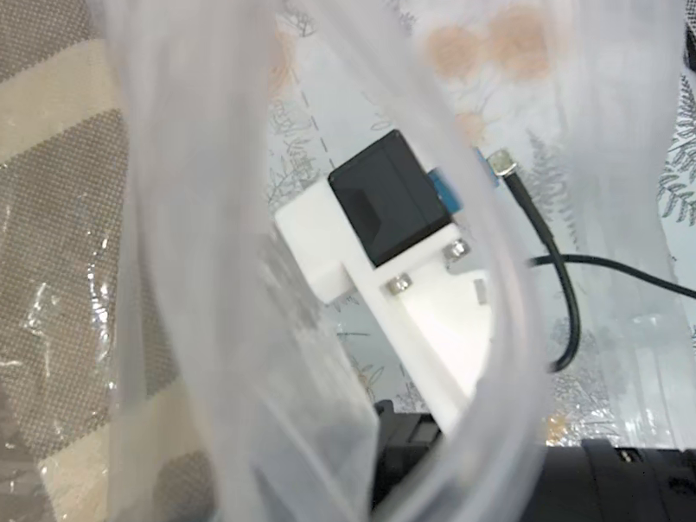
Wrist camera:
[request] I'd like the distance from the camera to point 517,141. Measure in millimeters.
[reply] I'd say 316 millimeters.
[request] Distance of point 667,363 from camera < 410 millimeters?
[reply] Yes.
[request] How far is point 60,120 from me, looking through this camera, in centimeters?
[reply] Estimated at 26.1 centimeters.
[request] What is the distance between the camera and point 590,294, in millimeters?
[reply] Approximately 314 millimeters.
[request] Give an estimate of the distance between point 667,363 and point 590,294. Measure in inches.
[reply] That's roughly 1.9 inches.
